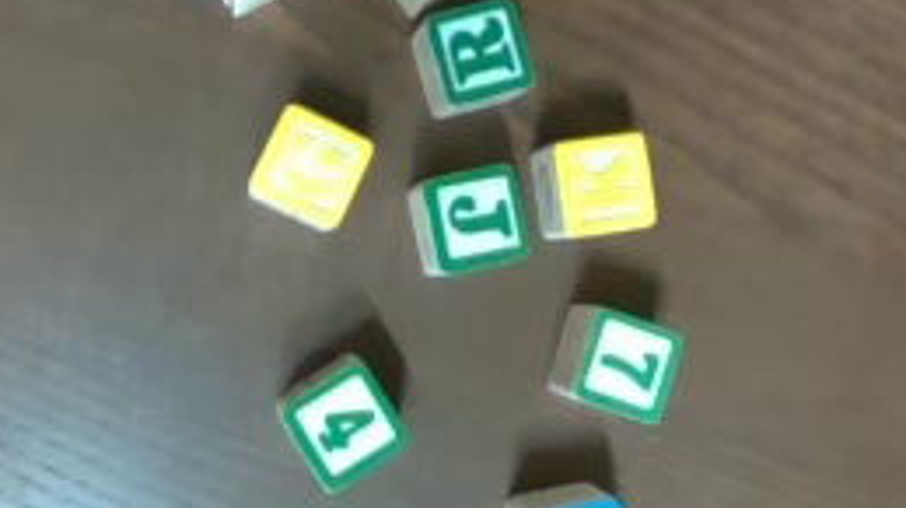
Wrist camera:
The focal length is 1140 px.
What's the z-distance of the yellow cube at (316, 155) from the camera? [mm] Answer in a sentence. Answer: In this image, the depth of the yellow cube at (316, 155) is roughly 351 millimeters.
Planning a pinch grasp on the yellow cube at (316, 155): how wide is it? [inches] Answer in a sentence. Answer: The physical width of the yellow cube at (316, 155) comes out to 1.2 inches.
